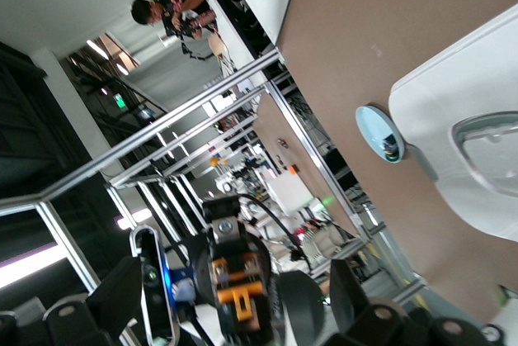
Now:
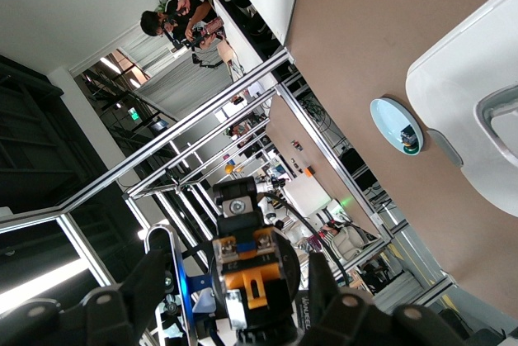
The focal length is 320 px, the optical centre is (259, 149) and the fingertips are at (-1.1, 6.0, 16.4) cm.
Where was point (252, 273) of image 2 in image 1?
[240, 290]
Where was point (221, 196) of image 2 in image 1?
[209, 213]
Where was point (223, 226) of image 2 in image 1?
[216, 250]
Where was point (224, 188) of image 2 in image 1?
[212, 206]
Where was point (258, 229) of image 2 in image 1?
[245, 253]
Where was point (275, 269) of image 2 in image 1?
[259, 287]
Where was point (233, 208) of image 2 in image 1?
[222, 228]
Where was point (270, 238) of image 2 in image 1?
[255, 260]
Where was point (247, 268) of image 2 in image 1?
[235, 286]
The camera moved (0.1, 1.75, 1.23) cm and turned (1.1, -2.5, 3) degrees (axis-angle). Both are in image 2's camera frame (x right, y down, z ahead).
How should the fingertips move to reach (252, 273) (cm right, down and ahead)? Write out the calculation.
In image 1: (240, 290)
Lens distortion: small
Without the rotation = (240, 290) rotated by (-1.1, 2.5, -3) degrees = (261, 298)
Parallax in y = 298 - 273 = 25 px
Pixels from centre = 298 - 149 = 149 px
Depth = (focal length × move down - pixels from centre × move ahead) / parallax = (320 × 1.75 - 149 × 1.23) / 25 = (560 - 183.27) / 25 = 376.73 / 25 = 15.1 cm
Right of the camera = (x - centre x) × depth / focal length = (252 - 259) × 15.1 / 320 = -0.3 cm
Down from the camera = (y - centre y) × depth / focal length = (273 - 149) × 15.1 / 320 = 5.9 cm
Offset = (right, down, depth) - fingertips = (-0.3, 5.9, 15.1) - (-1.1, 6.0, 16.4) = (0.8, -0.1, -1.3) cm
Would closing now pinch that exact spot? yes
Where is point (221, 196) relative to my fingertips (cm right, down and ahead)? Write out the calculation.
In image 1: (209, 213)
Lens distortion: small
Without the rotation = (209, 213) rotated by (-1.1, 2.5, -3) degrees = (227, 221)
Parallax in y = 221 - 196 = 25 px
Pixels from centre = 221 - 149 = 72 px
Depth = (focal length × move down - pixels from centre × move ahead) / parallax = (320 × 1.75 - 72 × 1.23) / 25 = (560 - 88.56) / 25 = 471.44 / 25 = 18.9 cm
Right of the camera = (x - centre x) × depth / focal length = (221 - 259) × 18.9 / 320 = -2.2 cm
Down from the camera = (y - centre y) × depth / focal length = (196 - 149) × 18.9 / 320 = 2.8 cm
Offset = (right, down, depth) - fingertips = (-2.2, 2.8, 18.9) - (-1.1, 6.0, 16.4) = (-1.1, -3.2, 2.5) cm
Would closing now pinch that exact spot? no
